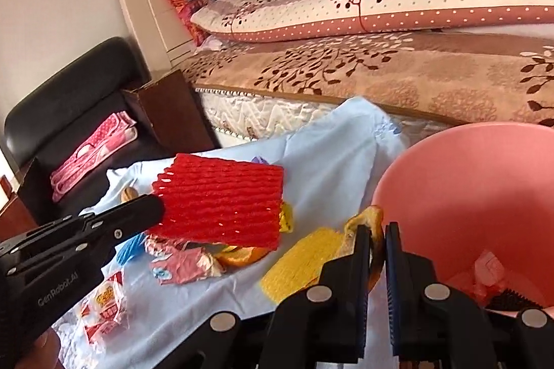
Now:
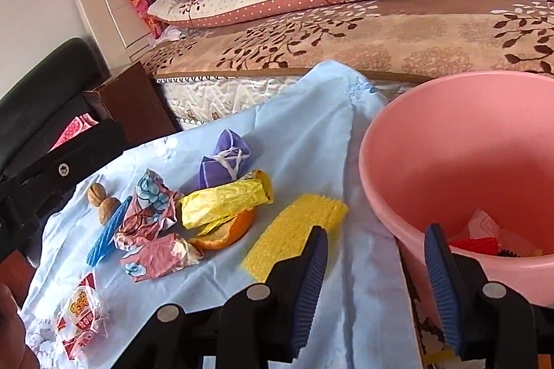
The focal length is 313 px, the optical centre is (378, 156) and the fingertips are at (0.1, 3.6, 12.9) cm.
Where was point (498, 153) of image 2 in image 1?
[509, 201]
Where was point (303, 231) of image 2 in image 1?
[316, 261]
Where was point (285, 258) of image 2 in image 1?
[297, 284]
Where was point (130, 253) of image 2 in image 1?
[159, 259]
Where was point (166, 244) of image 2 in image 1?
[193, 256]
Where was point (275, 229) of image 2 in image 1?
[292, 256]
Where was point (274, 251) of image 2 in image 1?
[289, 276]
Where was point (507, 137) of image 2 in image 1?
[519, 186]
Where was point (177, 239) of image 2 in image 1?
[204, 253]
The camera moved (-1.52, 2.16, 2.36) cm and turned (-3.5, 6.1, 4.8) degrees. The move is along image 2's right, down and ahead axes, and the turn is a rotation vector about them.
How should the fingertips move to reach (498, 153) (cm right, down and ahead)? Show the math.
Match in image 1: (509, 201)
Lens distortion: too large to triangulate
Depth: about 33.9 cm
Right of the camera: about 13.7 cm
Down from the camera: about -0.2 cm
From the fingertips = (right, down, depth) - fingertips = (13.7, -0.2, 33.9) - (0.1, 3.6, 12.9) = (13.6, -3.8, 21.0) cm
If I closed now, would that point be between the fingertips? no
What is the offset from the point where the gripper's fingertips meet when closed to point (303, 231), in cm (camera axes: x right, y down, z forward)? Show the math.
Match in image 1: (316, 261)
Lens distortion: too large to triangulate
Depth: about 20.3 cm
Right of the camera: about -5.1 cm
Down from the camera: about 5.1 cm
From the fingertips = (right, down, depth) - fingertips = (-5.1, 5.1, 20.3) - (0.1, 3.6, 12.9) = (-5.2, 1.5, 7.4) cm
If I closed now, would that point be between the fingertips? no
